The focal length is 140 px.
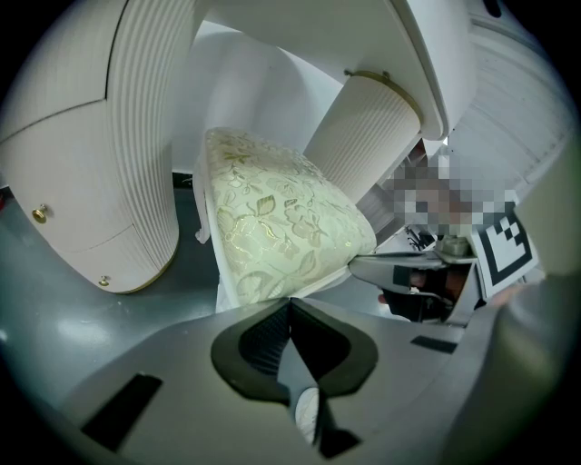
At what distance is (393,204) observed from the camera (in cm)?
95.4

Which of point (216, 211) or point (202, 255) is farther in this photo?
point (202, 255)

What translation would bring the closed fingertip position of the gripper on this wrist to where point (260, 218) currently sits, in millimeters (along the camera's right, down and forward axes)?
(-32, -65, 4)

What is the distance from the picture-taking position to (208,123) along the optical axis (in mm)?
422

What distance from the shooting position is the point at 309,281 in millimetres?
118

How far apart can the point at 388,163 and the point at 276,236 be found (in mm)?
474

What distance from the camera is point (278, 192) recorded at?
13.2cm

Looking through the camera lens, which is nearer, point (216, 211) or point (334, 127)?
point (216, 211)

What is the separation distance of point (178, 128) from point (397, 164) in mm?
1433

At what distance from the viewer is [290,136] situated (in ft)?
1.98

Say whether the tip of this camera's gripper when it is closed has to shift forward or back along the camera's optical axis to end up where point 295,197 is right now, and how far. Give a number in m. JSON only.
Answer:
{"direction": "forward", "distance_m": 0.028}

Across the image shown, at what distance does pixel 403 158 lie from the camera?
837mm

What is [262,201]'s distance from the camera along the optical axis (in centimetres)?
12.2

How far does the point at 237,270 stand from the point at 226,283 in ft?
0.05

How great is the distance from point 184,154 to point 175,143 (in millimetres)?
68

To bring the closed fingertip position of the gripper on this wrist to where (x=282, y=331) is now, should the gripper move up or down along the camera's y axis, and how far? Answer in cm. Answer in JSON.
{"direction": "down", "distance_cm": 2.0}

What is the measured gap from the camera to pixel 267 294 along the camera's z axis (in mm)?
99

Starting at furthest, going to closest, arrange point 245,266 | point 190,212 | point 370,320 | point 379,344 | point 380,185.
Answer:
point 380,185 → point 190,212 → point 245,266 → point 370,320 → point 379,344

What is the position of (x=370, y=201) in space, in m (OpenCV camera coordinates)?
(0.729, -0.285, 1.115)

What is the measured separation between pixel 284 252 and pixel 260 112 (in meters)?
0.65

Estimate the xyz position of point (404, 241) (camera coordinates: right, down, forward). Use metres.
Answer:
(3.102, 0.229, 3.079)

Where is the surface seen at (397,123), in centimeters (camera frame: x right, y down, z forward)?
(27.7, -28.2, 24.3)

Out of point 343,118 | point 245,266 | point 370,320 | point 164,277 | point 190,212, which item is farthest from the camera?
point 190,212

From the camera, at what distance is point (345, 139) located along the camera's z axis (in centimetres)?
31.9

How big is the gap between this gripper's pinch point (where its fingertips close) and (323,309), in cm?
3.0

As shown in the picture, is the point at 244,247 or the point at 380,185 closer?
the point at 244,247

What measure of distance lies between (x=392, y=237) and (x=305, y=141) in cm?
156.0
